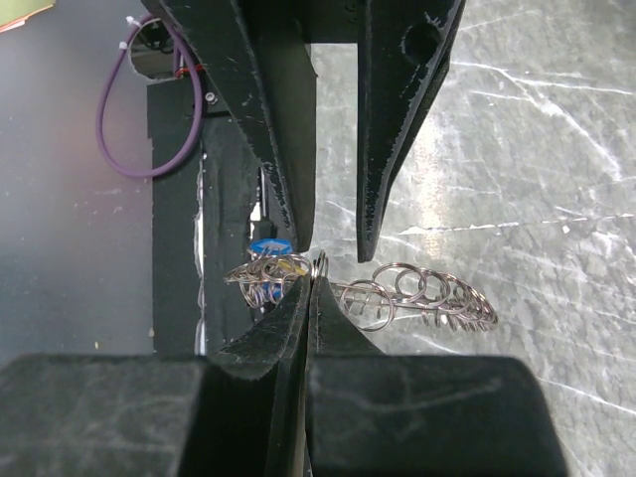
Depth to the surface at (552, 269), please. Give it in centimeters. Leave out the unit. 36.0
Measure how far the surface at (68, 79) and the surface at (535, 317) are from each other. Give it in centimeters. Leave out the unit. 57.1
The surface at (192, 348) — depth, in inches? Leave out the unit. 15.1
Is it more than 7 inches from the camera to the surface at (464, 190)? yep
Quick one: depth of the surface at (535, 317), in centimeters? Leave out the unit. 35.5
